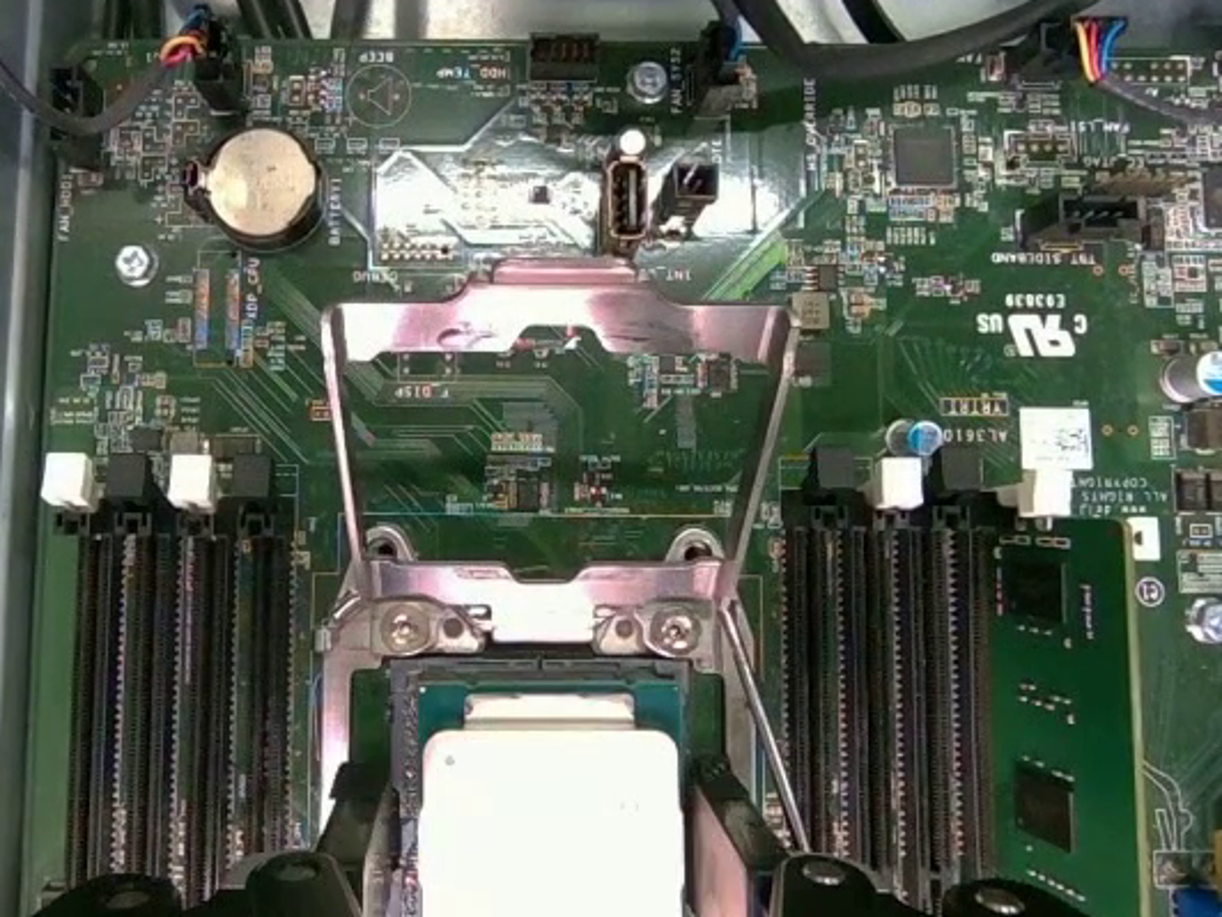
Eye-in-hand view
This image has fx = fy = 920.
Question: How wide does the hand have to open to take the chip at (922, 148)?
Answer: 1.1 centimetres

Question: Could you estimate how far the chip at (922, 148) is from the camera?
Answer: 16.9 centimetres

